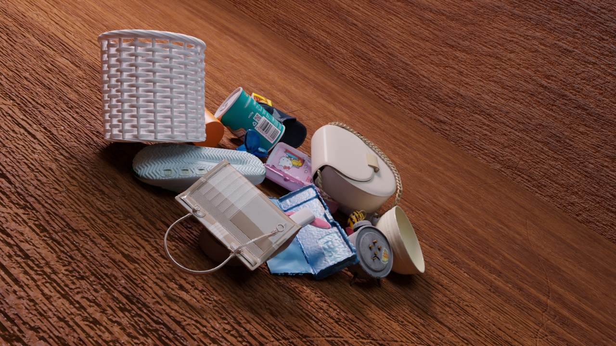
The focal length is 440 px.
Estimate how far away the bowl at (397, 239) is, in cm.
95.0
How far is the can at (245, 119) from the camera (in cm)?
108.0
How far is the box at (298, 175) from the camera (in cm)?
103.8
